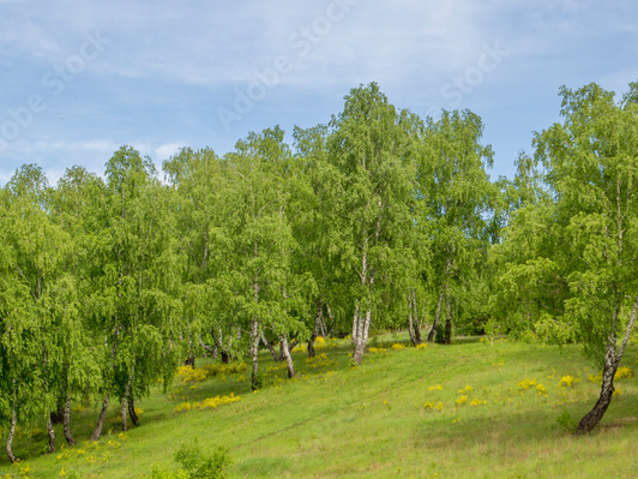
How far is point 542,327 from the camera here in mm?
35411

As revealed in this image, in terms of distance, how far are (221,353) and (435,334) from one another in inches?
873

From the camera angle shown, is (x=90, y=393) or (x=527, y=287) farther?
(x=90, y=393)

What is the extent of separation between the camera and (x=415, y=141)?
229 ft

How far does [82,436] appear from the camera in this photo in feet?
182

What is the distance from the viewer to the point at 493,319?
4199cm

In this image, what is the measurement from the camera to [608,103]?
37.4 metres

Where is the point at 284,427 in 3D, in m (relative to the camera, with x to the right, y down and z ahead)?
(-2.22, 12.32, 48.72)

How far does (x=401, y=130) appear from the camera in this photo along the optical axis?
68193 millimetres

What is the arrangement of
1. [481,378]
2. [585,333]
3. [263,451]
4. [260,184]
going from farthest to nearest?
[260,184], [481,378], [263,451], [585,333]

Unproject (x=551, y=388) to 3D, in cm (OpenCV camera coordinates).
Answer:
(1451, 928, 4594)

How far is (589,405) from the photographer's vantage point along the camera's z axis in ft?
133

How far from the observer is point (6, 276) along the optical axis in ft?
160

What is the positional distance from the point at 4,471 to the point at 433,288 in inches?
1550

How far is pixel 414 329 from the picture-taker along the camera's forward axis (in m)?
73.6

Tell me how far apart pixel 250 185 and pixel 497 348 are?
81.1ft

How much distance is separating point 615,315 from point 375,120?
35.5 m

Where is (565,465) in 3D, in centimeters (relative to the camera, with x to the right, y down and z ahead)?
(1066, 973, 3150)

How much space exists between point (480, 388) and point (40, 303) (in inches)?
1143

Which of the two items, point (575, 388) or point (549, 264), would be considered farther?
point (575, 388)

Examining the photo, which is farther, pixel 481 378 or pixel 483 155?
pixel 483 155

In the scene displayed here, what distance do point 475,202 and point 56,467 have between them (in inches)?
1723

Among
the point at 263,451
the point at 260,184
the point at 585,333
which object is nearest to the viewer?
the point at 585,333
